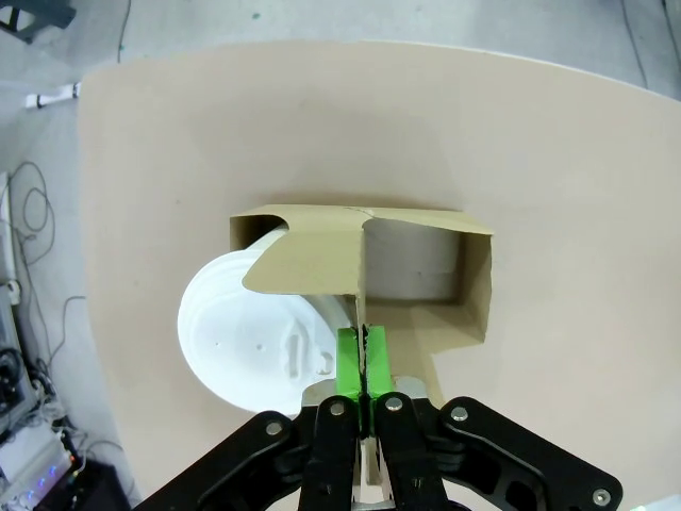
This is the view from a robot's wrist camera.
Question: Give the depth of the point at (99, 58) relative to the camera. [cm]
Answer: It's about 117cm away.

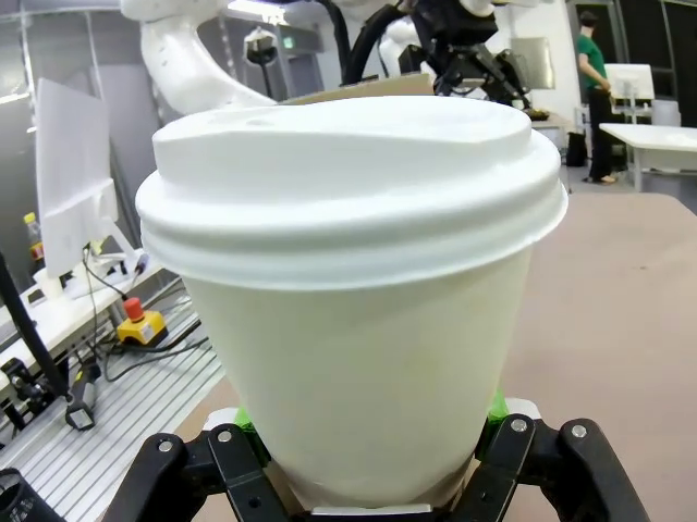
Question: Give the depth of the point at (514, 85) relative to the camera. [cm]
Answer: It's about 38cm away.

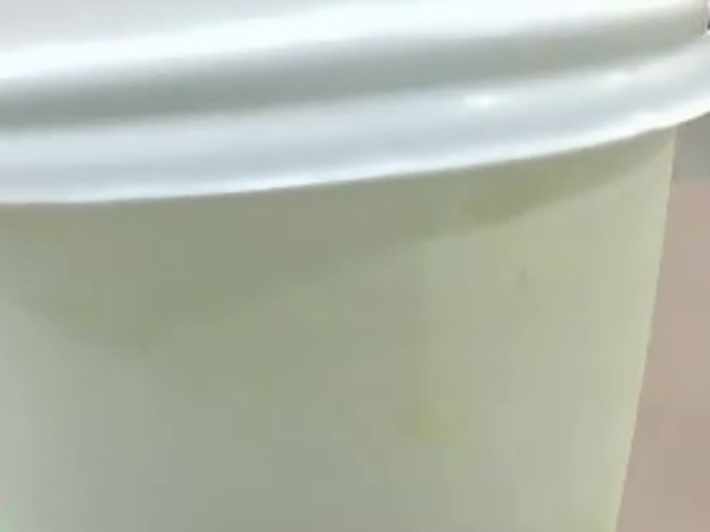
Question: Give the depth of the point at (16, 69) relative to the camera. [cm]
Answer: It's about 6cm away.

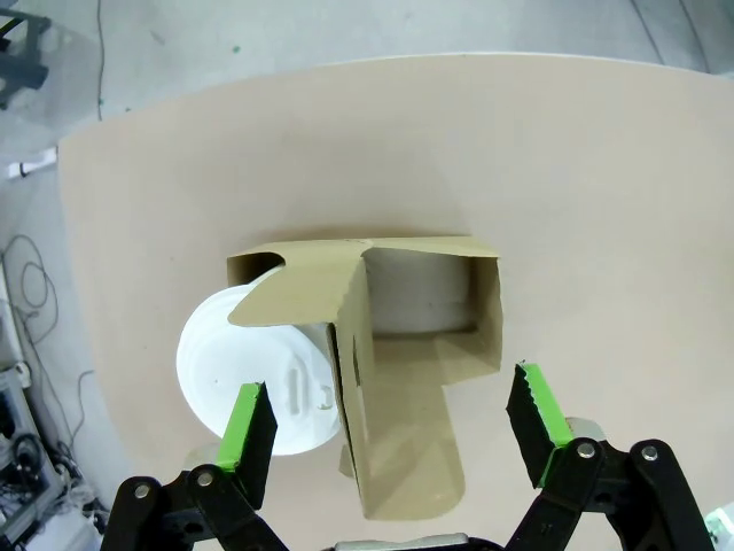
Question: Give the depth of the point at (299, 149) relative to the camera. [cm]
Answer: It's about 34cm away.

